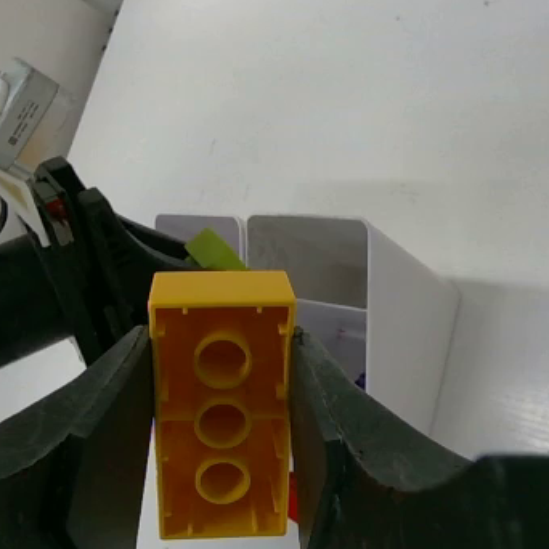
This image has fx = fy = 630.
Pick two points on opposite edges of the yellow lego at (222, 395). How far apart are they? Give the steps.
Real size ≈ 6.4 cm
Edges: (222, 272), (222, 535)
Apparent size = 535 - 272 = 263 px
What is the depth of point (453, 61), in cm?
50.7
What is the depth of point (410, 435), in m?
0.084
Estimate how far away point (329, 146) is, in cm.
56.7
